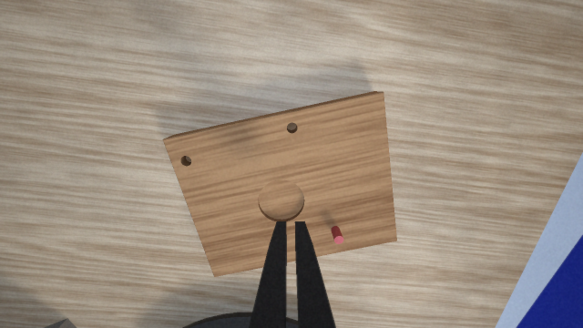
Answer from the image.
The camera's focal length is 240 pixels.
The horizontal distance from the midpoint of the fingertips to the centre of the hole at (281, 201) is 0.5 cm.
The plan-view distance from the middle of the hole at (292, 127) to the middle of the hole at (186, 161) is 6.3 cm.
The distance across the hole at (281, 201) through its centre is 2.8 cm.
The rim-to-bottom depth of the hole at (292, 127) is 1.1 cm.
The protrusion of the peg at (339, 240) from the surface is 1.1 cm.
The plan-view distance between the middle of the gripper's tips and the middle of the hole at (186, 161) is 6.5 cm.
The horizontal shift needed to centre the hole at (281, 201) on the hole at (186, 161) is 6.0 cm.
